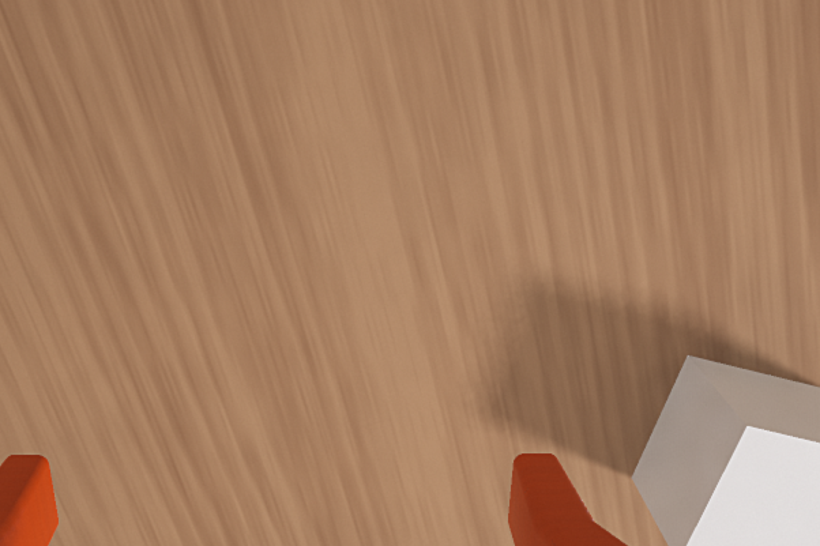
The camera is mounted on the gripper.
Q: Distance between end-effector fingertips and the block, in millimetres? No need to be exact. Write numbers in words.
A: One hundred sixty-nine millimetres.
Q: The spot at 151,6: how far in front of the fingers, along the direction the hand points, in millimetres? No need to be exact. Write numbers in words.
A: One hundred forty-nine millimetres.
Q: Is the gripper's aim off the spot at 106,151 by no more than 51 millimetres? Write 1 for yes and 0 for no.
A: 0
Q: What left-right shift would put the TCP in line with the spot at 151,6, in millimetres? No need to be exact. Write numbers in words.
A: Forty-four millimetres left.
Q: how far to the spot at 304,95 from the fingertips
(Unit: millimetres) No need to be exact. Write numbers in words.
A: One hundred fifty-four millimetres.
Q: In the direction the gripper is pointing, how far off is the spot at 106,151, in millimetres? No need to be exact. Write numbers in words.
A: One hundred forty-eight millimetres.
